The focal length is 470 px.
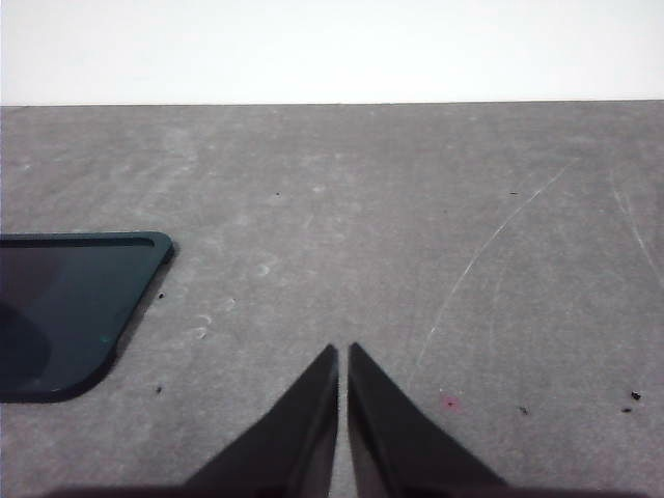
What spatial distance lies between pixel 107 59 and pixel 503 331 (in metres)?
0.65

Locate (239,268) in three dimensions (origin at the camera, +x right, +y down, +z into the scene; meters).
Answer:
(-0.076, 0.016, 0.353)

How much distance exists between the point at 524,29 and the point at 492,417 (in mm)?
560

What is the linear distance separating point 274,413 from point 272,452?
1.3cm

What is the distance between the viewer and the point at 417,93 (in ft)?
2.21

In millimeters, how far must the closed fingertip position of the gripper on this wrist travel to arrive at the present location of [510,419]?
156

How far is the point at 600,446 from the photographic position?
0.23 metres

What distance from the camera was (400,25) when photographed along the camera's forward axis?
62.4cm

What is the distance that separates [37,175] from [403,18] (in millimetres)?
478

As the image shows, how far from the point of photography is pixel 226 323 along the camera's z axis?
0.30 meters

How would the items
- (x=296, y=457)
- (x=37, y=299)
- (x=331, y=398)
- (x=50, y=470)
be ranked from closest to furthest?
(x=296, y=457) → (x=331, y=398) → (x=50, y=470) → (x=37, y=299)

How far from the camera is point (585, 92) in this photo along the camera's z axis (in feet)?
2.18

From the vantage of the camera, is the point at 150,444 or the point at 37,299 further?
the point at 37,299

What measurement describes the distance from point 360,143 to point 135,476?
16.91 inches

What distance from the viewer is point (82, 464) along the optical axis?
22.3 cm

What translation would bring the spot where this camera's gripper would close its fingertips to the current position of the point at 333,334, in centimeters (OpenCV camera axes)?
(-0.5, 2.5, 16.9)

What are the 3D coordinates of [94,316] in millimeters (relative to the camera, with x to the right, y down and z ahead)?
(-159, 45, 305)

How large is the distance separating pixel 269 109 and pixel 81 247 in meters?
0.37

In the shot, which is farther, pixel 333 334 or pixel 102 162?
pixel 102 162

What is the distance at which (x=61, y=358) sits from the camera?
27.5 centimetres

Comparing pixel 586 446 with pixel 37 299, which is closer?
pixel 586 446

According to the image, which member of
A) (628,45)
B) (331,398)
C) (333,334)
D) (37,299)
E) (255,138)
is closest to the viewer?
(331,398)

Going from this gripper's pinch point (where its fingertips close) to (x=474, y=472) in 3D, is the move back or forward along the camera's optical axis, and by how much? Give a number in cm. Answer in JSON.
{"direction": "back", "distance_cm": 5.5}

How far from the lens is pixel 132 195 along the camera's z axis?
456 mm

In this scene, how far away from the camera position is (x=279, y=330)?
0.30m

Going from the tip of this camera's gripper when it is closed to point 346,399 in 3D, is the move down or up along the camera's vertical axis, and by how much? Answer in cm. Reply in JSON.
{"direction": "down", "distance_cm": 5.2}

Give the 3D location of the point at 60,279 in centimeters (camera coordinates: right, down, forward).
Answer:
(-20.2, 2.3, 34.0)
